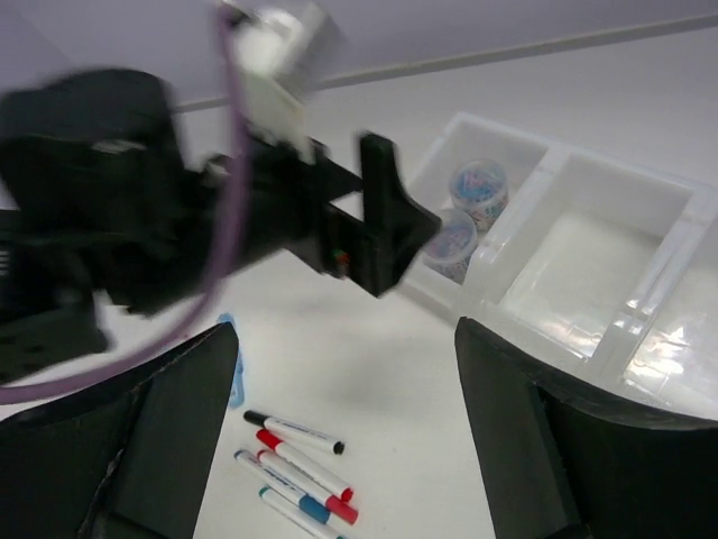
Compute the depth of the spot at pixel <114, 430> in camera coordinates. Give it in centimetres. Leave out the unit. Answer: 7.6
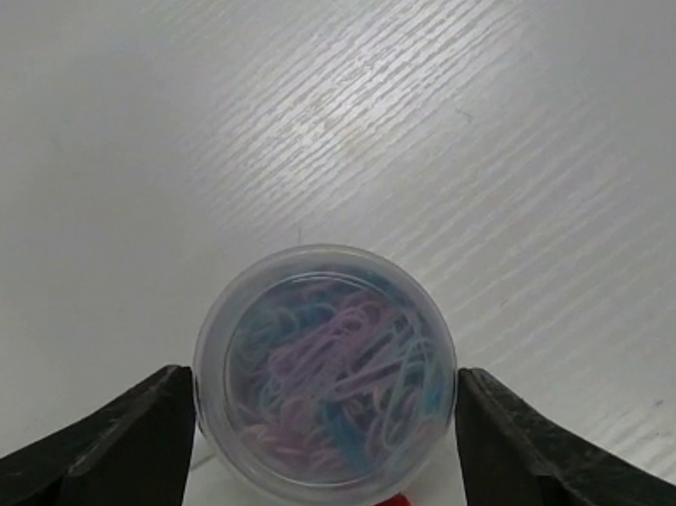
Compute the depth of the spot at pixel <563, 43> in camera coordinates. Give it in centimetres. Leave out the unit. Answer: 19.8
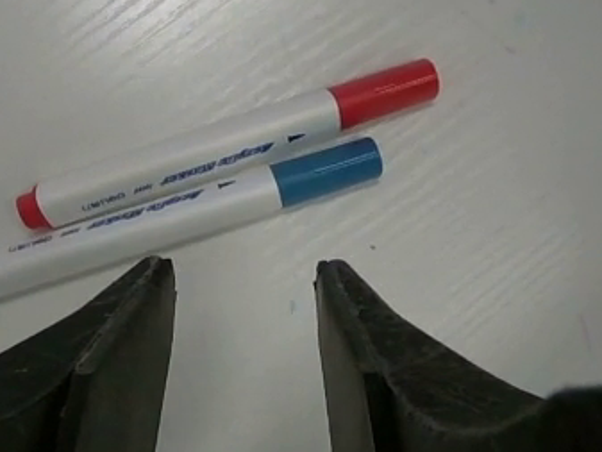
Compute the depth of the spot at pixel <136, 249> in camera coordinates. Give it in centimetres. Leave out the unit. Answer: 19.6
